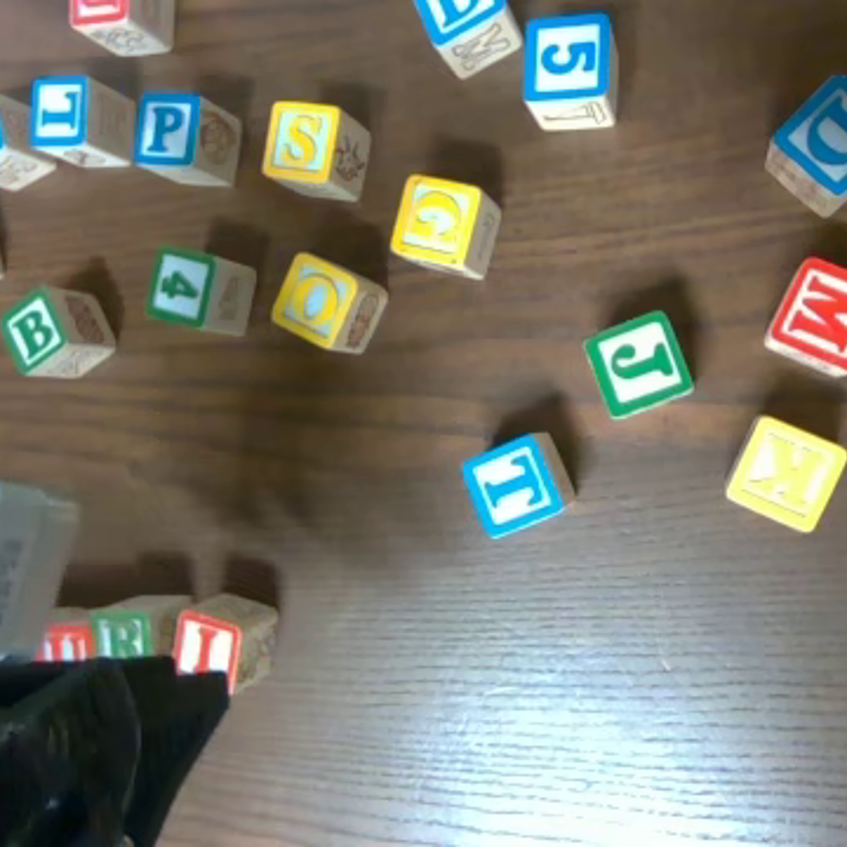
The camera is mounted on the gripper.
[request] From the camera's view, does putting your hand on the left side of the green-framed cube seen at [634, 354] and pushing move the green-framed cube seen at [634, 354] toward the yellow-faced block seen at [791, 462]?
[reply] yes
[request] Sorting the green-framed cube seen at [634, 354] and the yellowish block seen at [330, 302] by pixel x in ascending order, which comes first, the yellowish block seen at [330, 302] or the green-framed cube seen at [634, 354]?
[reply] the yellowish block
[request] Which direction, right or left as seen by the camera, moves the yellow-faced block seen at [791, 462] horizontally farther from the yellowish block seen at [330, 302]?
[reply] right
